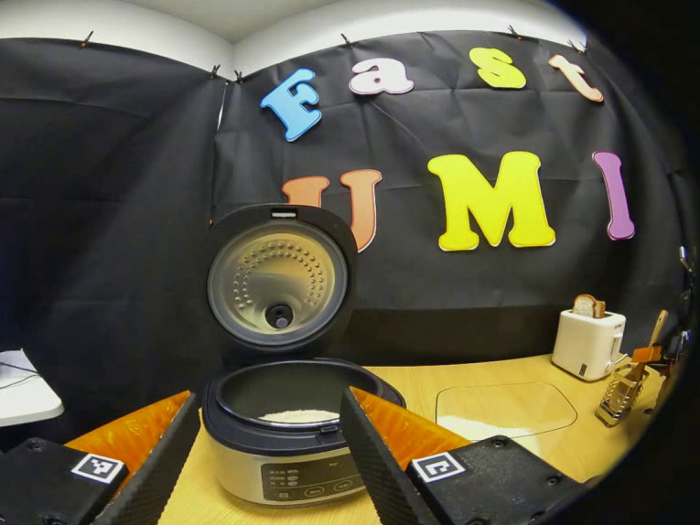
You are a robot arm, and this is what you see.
**Question:** I need to know which of point x=279, y=155 and the rice cooker at pixel x=288, y=454 is farther from the camera.
**Answer:** As for point x=279, y=155 and the rice cooker at pixel x=288, y=454, the farther away is point x=279, y=155.

**Question:** Could you estimate how far point x=150, y=348 is from the camera?
**Answer:** Seen from the camera, point x=150, y=348 lies at a depth of 0.716 metres.

**Question:** Give me the depth of point x=82, y=300.
**Answer:** From where the picture was taken, point x=82, y=300 is about 0.557 metres away.

